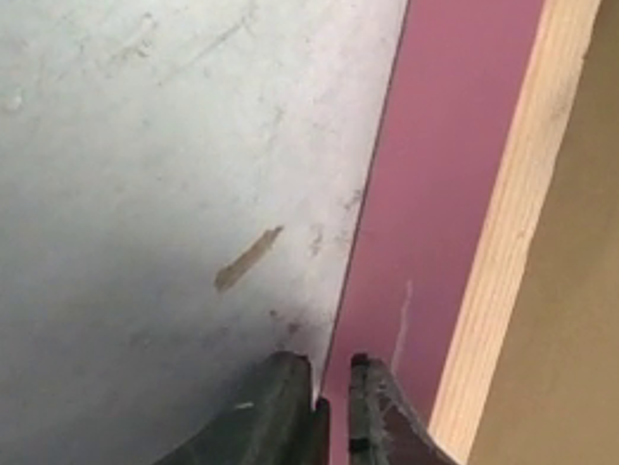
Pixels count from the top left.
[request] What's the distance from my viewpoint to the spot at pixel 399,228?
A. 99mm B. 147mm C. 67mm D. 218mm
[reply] B. 147mm
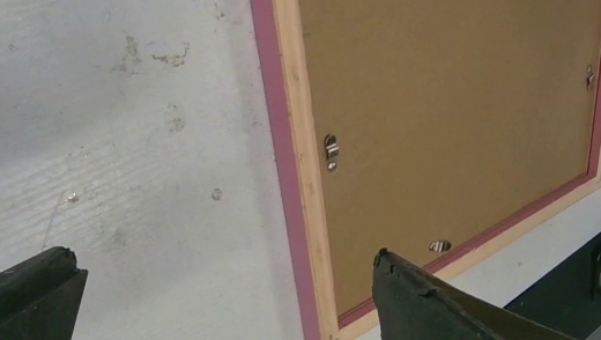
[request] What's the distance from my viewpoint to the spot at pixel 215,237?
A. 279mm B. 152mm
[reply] A. 279mm
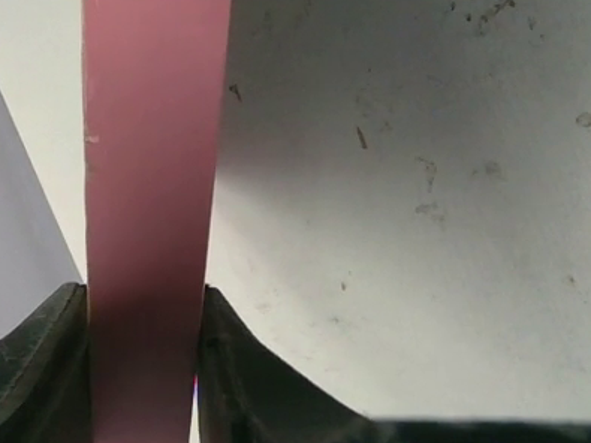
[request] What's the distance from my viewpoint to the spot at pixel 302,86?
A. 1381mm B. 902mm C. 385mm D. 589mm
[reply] C. 385mm
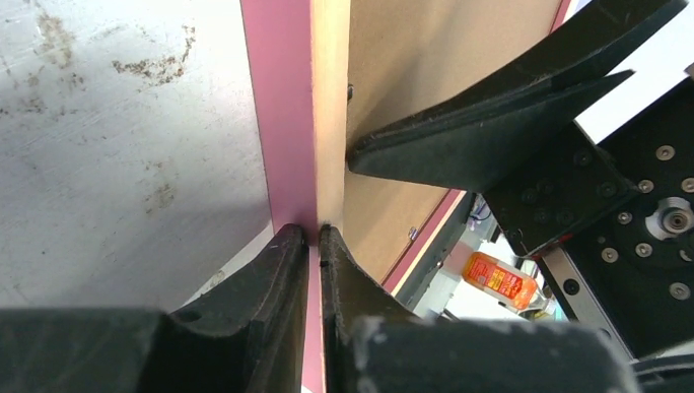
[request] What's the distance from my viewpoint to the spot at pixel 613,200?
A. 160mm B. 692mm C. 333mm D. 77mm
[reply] A. 160mm
